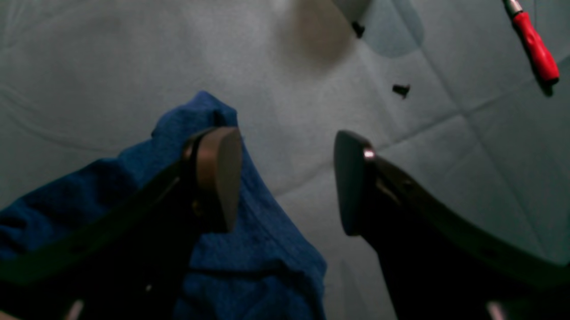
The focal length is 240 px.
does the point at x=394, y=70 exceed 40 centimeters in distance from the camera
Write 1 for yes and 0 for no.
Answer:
0
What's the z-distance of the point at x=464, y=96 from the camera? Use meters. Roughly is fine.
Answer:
The estimated depth of the point at x=464, y=96 from the camera is 0.24 meters.
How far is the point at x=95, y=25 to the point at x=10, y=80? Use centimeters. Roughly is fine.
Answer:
The segment joining the point at x=95, y=25 and the point at x=10, y=80 has a length of 9 centimeters.
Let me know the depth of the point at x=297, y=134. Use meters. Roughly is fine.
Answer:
In camera coordinates, the point at x=297, y=134 has a depth of 0.22 meters.
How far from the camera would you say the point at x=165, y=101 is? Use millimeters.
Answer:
The distance between the lens and the point at x=165, y=101 is 216 millimeters.
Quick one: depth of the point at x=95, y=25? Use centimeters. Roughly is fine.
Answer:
In this image, the depth of the point at x=95, y=25 is roughly 23 centimeters.
